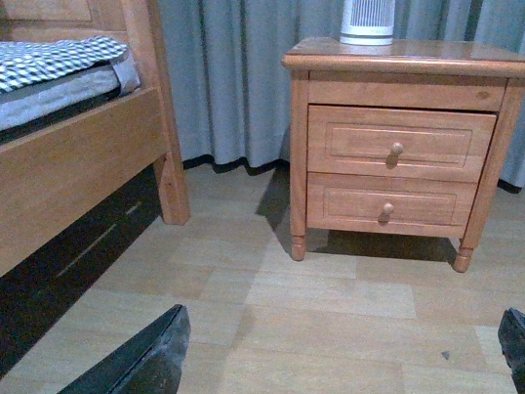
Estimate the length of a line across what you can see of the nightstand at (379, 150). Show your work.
Actual size ~ 43.5 cm
Opposite edges: (291, 144), (504, 159)
Apparent size = sqrt((504 - 291)**2 + (159 - 144)**2) = 214 px
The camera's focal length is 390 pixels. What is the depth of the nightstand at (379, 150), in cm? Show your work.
Distance from the camera = focal length * actual size / apparent size = 390 * 43.5 / 214 = 79.3 cm
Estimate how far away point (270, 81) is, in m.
1.19
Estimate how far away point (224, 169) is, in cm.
158.4
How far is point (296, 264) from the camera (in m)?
1.02
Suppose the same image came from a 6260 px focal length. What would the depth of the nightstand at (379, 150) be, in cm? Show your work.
Distance from the camera = focal length * actual size / apparent size = 6260 * 43.5 / 214 = 1272.5 cm
